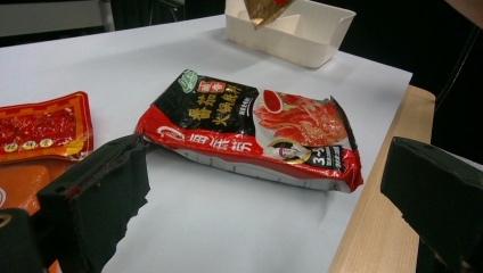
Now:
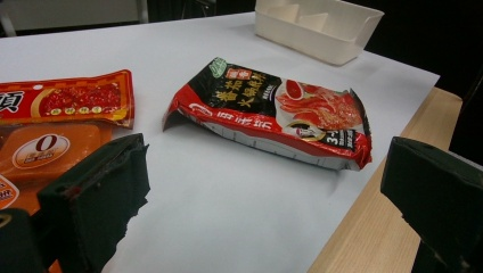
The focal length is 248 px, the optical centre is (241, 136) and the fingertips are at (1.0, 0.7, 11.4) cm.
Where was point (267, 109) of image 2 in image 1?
[245, 127]
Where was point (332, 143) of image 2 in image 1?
[318, 165]
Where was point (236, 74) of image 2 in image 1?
[208, 87]
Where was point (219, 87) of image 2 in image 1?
[190, 103]
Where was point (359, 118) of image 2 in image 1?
[343, 131]
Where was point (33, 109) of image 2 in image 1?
out of view
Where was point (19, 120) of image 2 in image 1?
out of view
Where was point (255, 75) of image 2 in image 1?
[230, 87]
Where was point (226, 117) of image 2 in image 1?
[200, 141]
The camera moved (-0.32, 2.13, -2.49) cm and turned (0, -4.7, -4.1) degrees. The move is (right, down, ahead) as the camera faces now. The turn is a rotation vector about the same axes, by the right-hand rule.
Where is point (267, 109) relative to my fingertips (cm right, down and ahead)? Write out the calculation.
Match in image 1: (245, 127)
Lens distortion: small
Corrected for the turn = (245, 127) rotated by (0, 4.7, 4.1) degrees = (266, 128)
Parallax in y = 128 - 109 = 19 px
Pixels from centre = 128 - 136 = -8 px
Depth = (focal length · move down - pixels from centre · move ahead) / parallax = (248 · 2.13 - (-8) · (-2.49)) / 19 = (528.24 - 19.92) / 19 = 508.32 / 19 = 26.8 cm
Right of the camera = (x - centre x) · depth / focal length = (267 - 241) · 26.8 / 248 = 2.8 cm
Down from the camera = (y - centre y) · depth / focal length = (109 - 136) · 26.8 / 248 = -2.9 cm
Offset = (right, down, depth) - fingertips = (2.8, -2.9, 26.8) - (1.0, 0.7, 11.4) = (1.8, -3.6, 15.4) cm
If I closed now, would that point be between the fingertips? no
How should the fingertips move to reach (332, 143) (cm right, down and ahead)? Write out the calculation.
Match in image 1: (318, 165)
Lens distortion: small
Corrected for the turn = (318, 165) rotated by (0, 4.7, 4.1) degrees = (339, 172)
Parallax in y = 172 - 143 = 29 px
Pixels from centre = 172 - 136 = 36 px
Depth = (focal length · move down - pixels from centre · move ahead) / parallax = (248 · 2.13 - 36 · (-2.49)) / 29 = (528.24 - (-89.64)) / 29 = 617.88 / 29 = 21.3 cm
Right of the camera = (x - centre x) · depth / focal length = (332 - 241) · 21.3 / 248 = 7.8 cm
Down from the camera = (y - centre y) · depth / focal length = (143 - 136) · 21.3 / 248 = 0.6 cm
Offset = (right, down, depth) - fingertips = (7.8, 0.6, 21.3) - (1.0, 0.7, 11.4) = (6.8, -0.1, 9.9) cm
If I closed now, would that point be between the fingertips? no
